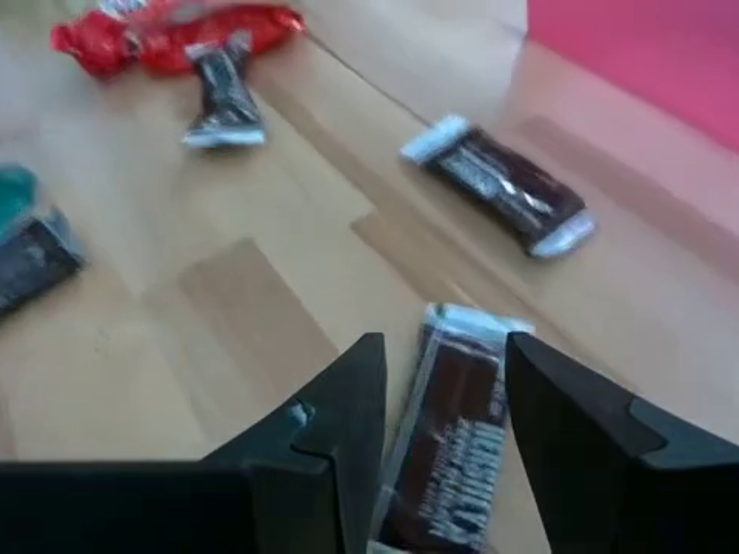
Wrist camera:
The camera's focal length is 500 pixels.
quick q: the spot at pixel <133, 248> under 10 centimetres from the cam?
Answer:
no
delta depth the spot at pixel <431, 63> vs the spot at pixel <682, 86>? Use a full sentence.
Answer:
From the viewpoint, the spot at pixel <431, 63> is farther than the spot at pixel <682, 86> by approximately 4.6 centimetres.
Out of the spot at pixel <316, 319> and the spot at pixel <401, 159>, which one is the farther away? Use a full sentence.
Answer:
Between the spot at pixel <316, 319> and the spot at pixel <401, 159>, the object deeper in the scene is the spot at pixel <401, 159>.
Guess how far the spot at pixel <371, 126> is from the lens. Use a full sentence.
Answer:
The camera sees the spot at pixel <371, 126> at a depth of 21.3 centimetres.
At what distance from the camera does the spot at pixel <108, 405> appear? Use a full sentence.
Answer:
The distance between the camera and the spot at pixel <108, 405> comes out to 15.3 centimetres.
